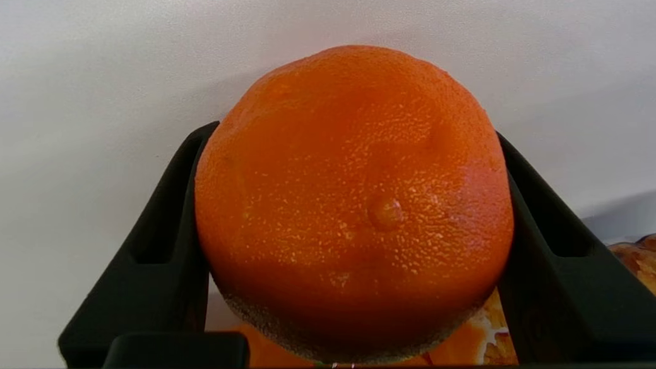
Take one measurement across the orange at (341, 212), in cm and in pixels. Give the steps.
Physical size ~ 6.2 cm
Edges: (208, 261), (502, 154)
Size in the image = sqrt((502 - 208)**2 + (261 - 154)**2) = 313 px
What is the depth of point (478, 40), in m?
0.135
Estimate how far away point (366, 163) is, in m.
0.071
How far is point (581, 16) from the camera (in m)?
0.132
